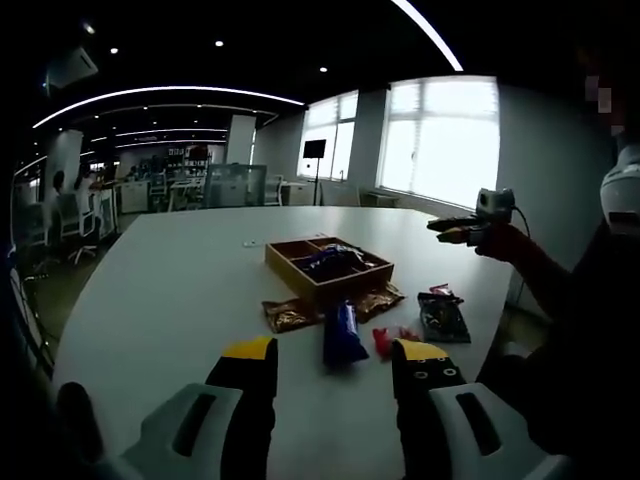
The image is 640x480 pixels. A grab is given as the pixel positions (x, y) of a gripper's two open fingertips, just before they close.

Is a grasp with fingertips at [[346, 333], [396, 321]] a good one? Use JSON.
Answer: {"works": false, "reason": "finger_hits_object"}

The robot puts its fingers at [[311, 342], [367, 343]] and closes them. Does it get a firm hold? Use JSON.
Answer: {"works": true}

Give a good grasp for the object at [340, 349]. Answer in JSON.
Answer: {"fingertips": [[315, 338], [363, 337]]}

